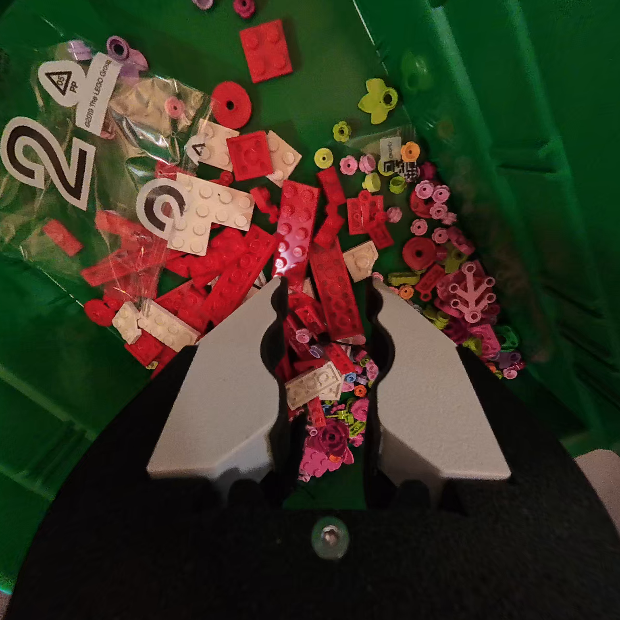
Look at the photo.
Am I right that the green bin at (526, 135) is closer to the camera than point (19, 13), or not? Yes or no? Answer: Yes.
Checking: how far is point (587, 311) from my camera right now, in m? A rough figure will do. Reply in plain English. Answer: Point (587, 311) has a depth from the camera of 0.09 meters.
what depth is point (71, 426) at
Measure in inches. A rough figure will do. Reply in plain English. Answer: Point (71, 426) sits 6 inches from the camera.
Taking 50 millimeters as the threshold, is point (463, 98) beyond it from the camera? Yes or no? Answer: Yes.
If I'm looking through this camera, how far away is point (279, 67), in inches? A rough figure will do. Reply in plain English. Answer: From the lens, point (279, 67) is about 5 inches away.
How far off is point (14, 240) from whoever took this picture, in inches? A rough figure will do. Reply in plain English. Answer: Seen from the camera, point (14, 240) lies at a depth of 6 inches.
